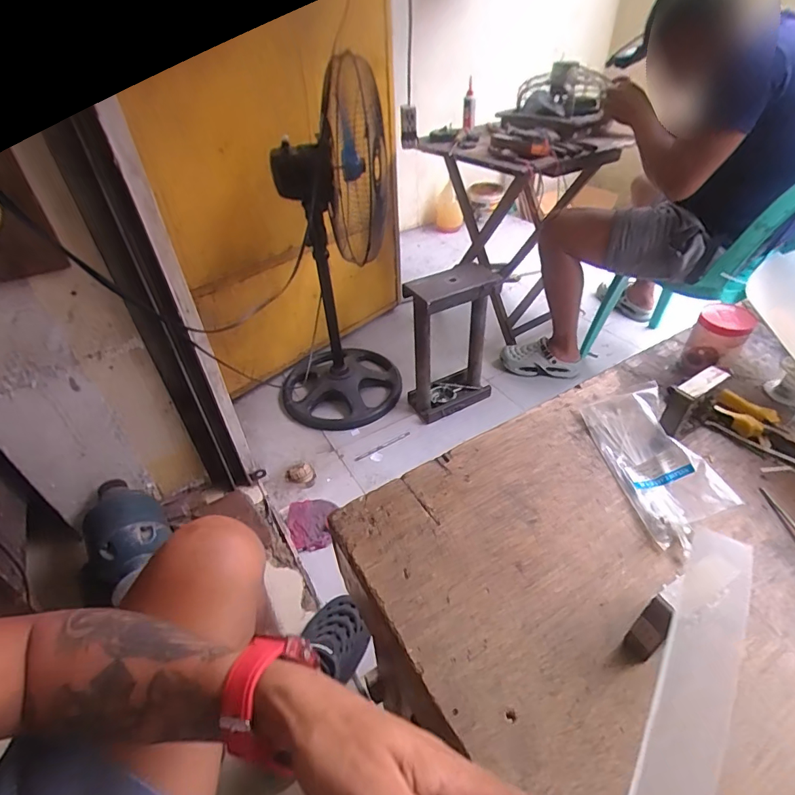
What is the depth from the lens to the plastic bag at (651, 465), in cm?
47.0
